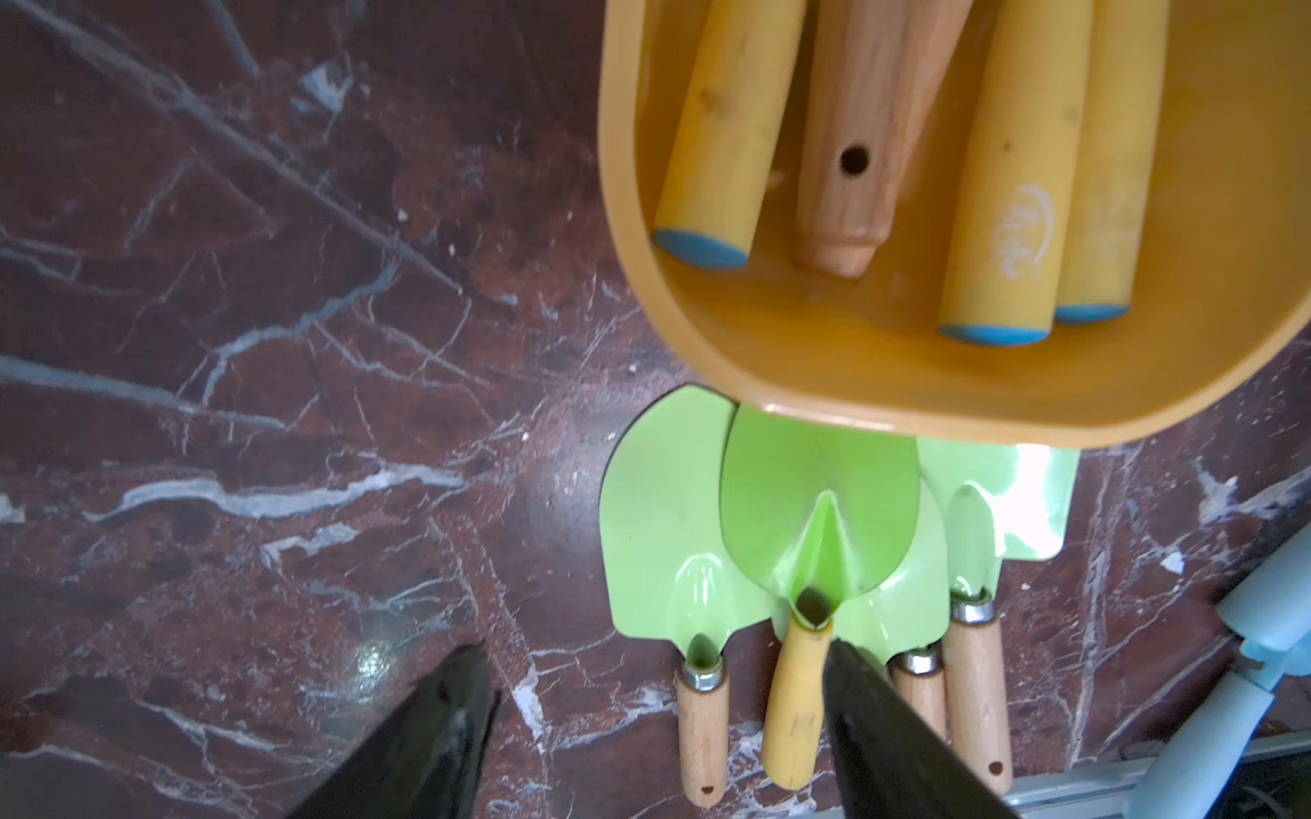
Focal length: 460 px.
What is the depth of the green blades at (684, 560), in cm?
18.6
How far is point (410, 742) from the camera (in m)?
0.070
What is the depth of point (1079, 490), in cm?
20.2
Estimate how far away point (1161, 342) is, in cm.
11.8
